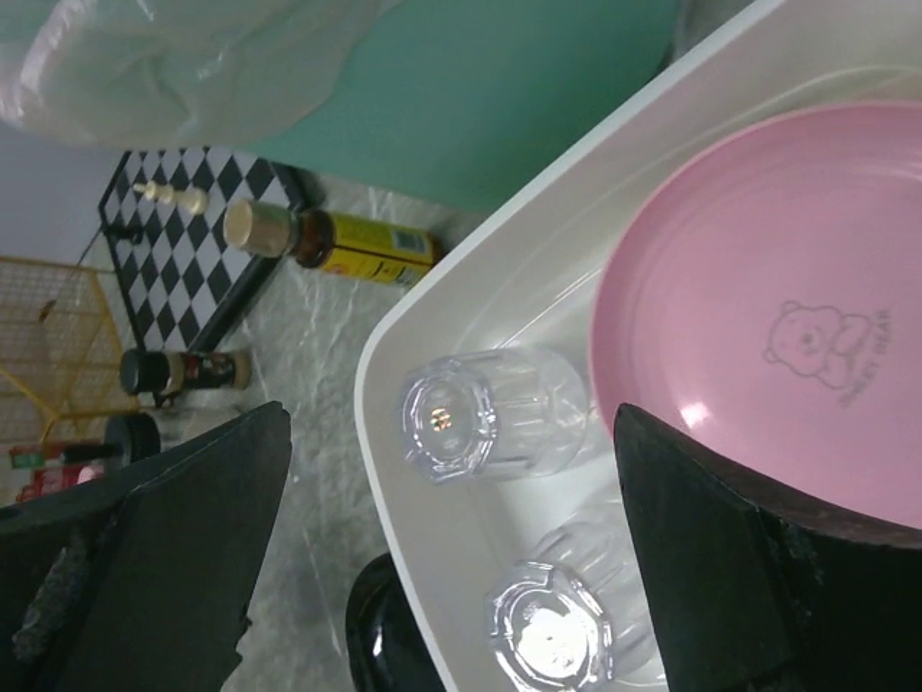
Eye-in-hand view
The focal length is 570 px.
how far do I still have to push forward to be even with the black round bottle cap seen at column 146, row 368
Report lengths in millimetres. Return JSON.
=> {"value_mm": 205}
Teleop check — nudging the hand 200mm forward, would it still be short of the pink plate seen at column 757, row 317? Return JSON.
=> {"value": false}
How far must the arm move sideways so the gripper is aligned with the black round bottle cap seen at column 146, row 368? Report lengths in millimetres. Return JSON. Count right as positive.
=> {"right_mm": -273}
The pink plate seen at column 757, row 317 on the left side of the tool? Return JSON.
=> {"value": false}
